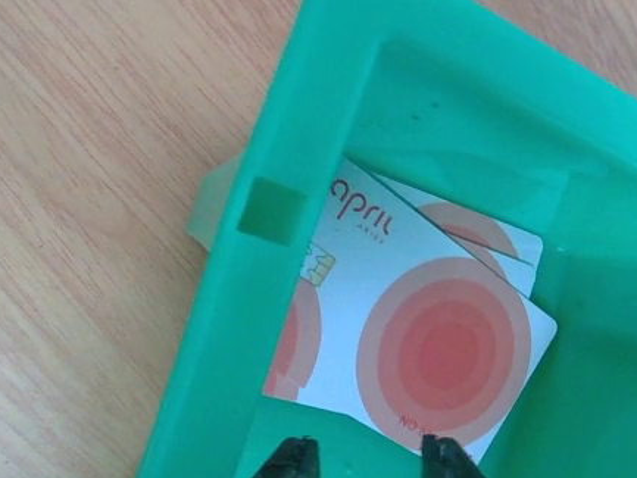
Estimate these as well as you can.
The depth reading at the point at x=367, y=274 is 14.8 cm.
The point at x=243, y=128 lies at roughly 14.6 cm from the camera.
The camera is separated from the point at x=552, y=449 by 15.3 cm.
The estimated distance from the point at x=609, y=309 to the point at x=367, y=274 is 6.8 cm.
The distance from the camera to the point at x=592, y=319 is 15.6 cm.
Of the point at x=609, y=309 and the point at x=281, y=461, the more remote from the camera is the point at x=609, y=309.
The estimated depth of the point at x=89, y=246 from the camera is 13.7 cm.
